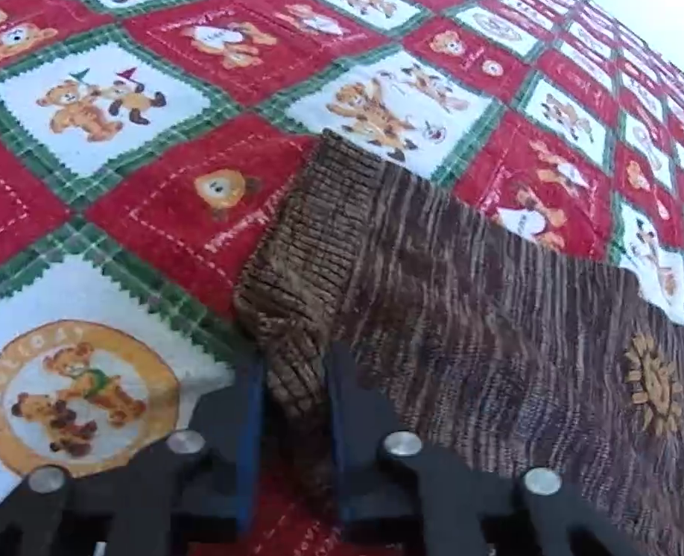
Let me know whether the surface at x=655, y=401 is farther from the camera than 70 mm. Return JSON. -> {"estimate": true}
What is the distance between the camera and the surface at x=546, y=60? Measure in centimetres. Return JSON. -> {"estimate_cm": 37.6}
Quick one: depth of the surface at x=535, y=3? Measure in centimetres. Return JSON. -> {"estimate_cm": 55.0}
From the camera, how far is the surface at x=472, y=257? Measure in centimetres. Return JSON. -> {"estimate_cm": 16.9}
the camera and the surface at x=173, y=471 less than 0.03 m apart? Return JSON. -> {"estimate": false}
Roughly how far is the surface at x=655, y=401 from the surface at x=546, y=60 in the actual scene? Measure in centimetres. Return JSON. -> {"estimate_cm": 34.0}
